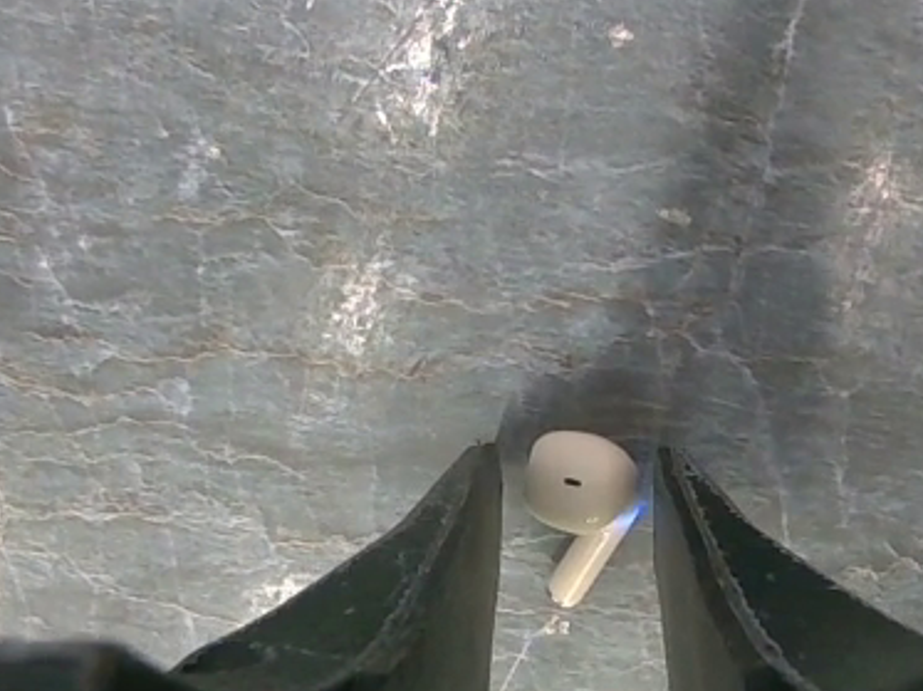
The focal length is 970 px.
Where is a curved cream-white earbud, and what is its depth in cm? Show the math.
Pixel: (580, 474)
Edge pixels: (538, 518), (634, 518)
Size in pixels = 634 − 538 = 96 px
Physical size ≈ 1.5 cm
Depth = focal length × physical size / size in pixels = 970 × 1.5 / 96 = 15.2 cm
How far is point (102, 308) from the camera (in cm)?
15.7
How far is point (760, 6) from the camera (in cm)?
13.0
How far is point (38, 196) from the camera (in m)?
0.15
